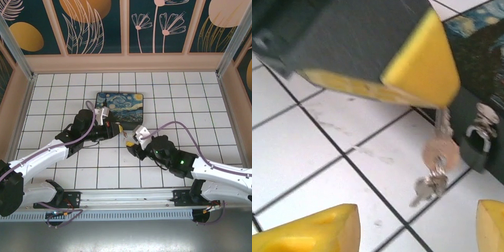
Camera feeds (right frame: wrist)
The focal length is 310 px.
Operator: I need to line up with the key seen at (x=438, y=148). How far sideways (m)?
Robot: 0.010 to the right
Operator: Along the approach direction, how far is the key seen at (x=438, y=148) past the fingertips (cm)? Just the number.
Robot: 4.1
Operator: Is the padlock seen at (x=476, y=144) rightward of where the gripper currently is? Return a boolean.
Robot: true
